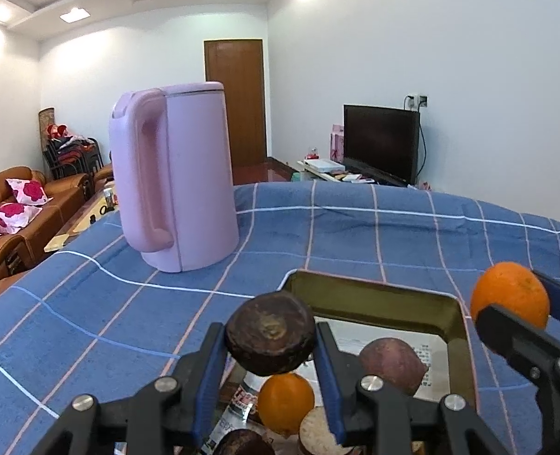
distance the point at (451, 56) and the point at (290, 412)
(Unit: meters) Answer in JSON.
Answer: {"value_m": 1.74}
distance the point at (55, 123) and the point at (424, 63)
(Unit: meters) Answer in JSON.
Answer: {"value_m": 4.50}
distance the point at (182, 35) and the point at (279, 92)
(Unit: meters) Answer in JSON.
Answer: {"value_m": 1.72}
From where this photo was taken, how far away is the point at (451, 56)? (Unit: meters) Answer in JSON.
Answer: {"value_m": 1.14}
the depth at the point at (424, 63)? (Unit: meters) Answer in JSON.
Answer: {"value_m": 1.34}
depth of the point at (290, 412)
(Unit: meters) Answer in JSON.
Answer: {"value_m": 0.13}
